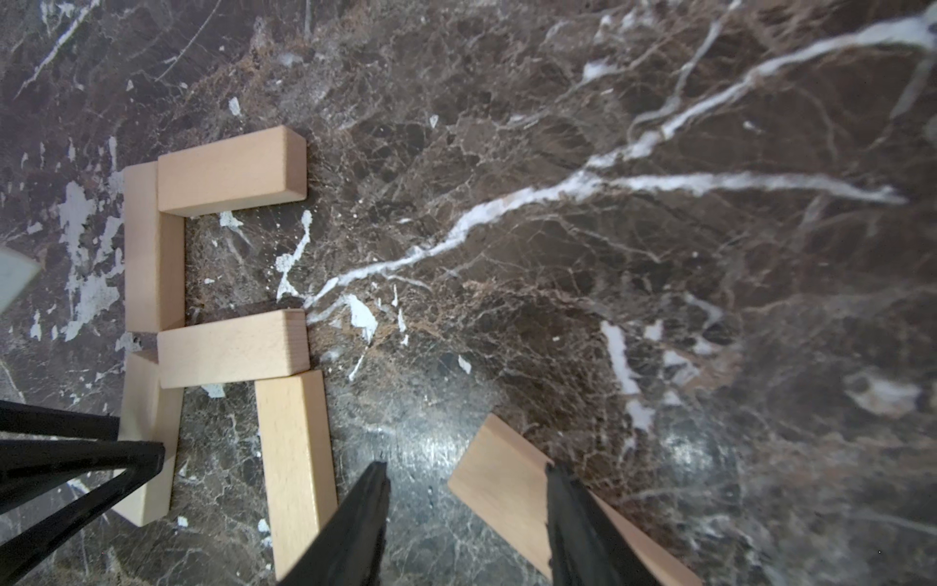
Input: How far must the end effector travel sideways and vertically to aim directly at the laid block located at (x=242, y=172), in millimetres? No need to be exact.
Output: 110 mm to the left / 66 mm up
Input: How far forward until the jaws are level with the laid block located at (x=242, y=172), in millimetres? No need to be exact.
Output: Approx. 104 mm
